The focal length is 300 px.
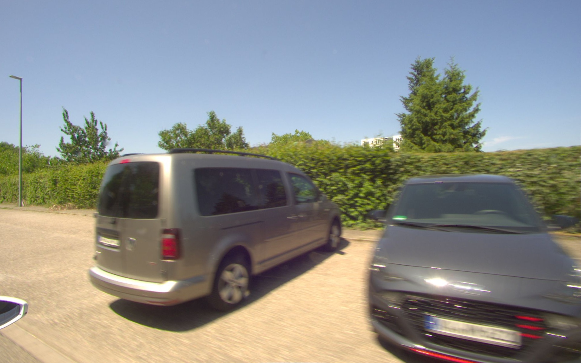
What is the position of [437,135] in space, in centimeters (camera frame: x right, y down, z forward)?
(1149, -386, 2326)

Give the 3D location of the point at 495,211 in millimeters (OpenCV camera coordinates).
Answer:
(2195, 250, 3189)

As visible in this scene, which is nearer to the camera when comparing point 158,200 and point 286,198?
point 158,200

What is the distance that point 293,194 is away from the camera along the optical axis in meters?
4.70

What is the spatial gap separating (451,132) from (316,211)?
1980cm

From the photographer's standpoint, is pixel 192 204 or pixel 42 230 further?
pixel 42 230

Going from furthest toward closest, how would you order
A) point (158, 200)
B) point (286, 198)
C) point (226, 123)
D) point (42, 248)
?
1. point (226, 123)
2. point (42, 248)
3. point (286, 198)
4. point (158, 200)

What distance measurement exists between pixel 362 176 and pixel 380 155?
2.38 ft

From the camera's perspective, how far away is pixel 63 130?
21.6 meters

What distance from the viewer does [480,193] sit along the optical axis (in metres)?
3.72

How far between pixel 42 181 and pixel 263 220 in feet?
75.3

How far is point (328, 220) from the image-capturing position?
5.70 metres

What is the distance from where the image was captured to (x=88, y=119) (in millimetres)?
21905

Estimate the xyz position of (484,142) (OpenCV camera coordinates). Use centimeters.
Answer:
(1517, -337, 2333)

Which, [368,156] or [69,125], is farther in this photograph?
[69,125]

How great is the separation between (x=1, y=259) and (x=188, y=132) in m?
10.1

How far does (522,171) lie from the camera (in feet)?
21.8

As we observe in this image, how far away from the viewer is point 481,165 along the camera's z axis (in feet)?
23.3

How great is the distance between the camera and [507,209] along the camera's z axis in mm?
3677

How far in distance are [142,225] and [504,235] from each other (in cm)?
335

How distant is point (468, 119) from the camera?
2232 centimetres

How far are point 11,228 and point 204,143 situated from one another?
294 inches

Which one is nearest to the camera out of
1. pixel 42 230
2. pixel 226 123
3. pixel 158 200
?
pixel 158 200
